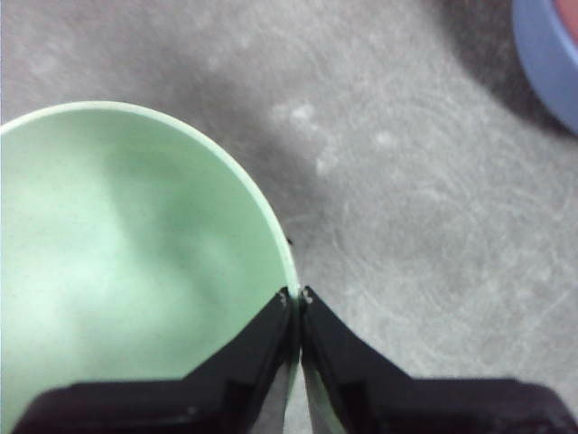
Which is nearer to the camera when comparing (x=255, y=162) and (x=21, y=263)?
(x=21, y=263)

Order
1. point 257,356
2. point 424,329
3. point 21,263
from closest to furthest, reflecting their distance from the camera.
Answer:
1. point 257,356
2. point 21,263
3. point 424,329

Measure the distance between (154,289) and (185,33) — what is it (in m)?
0.15

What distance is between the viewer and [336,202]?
8.61 inches

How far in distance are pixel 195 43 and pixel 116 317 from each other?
0.515 ft

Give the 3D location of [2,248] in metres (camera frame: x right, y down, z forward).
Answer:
(-0.112, 0.012, 0.157)

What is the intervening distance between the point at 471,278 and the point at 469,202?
3.9 cm

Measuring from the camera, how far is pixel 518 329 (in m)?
0.20

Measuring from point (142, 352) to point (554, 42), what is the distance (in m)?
0.20

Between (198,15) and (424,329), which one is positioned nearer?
(424,329)

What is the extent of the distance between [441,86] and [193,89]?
0.448 feet

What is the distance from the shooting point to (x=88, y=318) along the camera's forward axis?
0.563 ft

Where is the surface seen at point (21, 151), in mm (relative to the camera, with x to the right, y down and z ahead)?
(-96, -23, 143)

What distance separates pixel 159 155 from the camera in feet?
0.51

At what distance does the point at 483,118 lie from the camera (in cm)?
21.7

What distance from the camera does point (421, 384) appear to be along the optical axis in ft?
0.18

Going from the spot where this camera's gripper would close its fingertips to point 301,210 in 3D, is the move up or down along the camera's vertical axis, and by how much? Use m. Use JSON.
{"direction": "up", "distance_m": 0.031}

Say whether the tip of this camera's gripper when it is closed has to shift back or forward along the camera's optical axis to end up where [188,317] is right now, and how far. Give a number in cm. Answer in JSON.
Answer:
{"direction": "forward", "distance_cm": 4.4}

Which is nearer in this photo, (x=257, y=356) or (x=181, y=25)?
(x=257, y=356)

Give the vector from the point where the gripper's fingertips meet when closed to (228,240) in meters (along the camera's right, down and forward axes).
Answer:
(-0.028, -0.018, 0.036)

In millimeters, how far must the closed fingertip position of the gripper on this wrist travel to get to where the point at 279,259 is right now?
18

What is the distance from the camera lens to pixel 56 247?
168 mm

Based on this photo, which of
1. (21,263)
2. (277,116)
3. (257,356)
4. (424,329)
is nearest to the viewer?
(257,356)

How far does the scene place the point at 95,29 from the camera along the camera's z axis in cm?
24.4

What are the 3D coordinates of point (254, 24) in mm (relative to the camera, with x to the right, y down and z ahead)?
(-24, -110, 236)

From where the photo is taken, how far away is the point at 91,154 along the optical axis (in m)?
0.15

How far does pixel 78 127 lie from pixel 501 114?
19.9 cm
